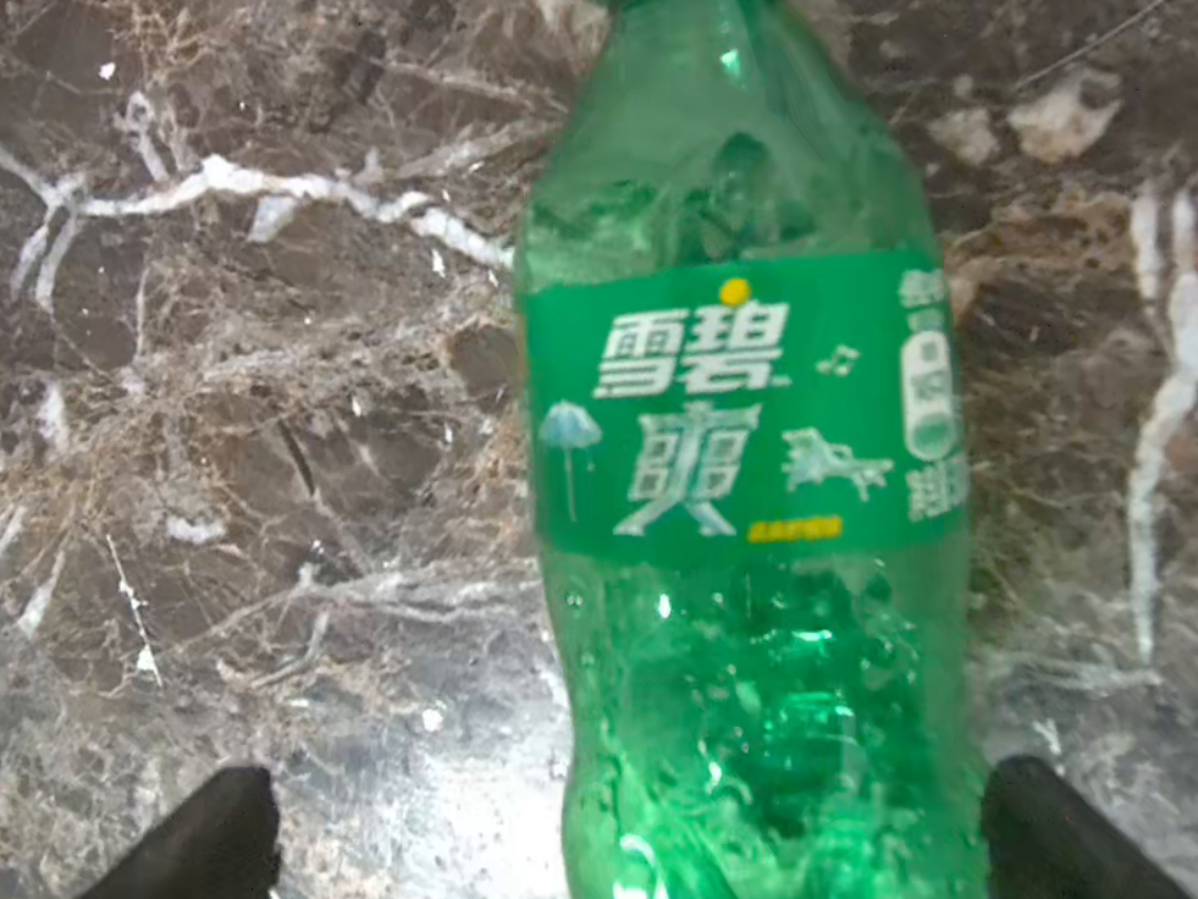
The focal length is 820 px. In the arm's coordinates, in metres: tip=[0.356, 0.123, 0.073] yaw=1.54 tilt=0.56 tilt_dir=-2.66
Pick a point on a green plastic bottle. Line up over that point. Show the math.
Green plastic bottle: pixel (739, 398)
Spot straight below the gripper: (630, 786)
Error right in the image ≈ 0.014 m
Error up in the image ≈ 0.043 m
Image right, in the arm's axes = (cos(yaw), sin(yaw)) = (cos(1.54), sin(1.54)) = (0.031, 1.000)
Image up, in the arm's axes = (-sin(yaw), cos(yaw)) = (-1.000, 0.031)
Move = error right × image right + error up × image up = 0.014 × (0.031, 1.000) + 0.043 × (-1.000, 0.031) = (-0.043, 0.015) m
Target = tip + move = (0.356, 0.123) + (-0.043, 0.015) = (0.313, 0.138) m
Distance to move = √((-0.043)² + 0.015²) = 0.046 m
Lined up to begin with (within 0.02 m)? 0.046 ≥ 0.02, so no
